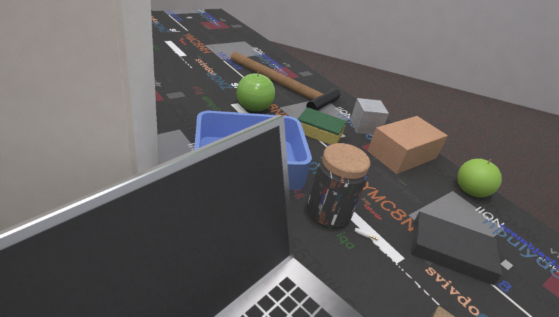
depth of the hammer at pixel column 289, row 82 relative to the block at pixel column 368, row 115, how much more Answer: 127 millimeters
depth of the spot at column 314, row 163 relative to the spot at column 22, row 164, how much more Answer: 378 millimeters
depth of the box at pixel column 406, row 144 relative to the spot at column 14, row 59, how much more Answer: 423 millimeters
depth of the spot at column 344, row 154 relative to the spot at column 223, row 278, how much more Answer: 126 millimeters
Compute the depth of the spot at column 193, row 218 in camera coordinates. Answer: 347 millimeters
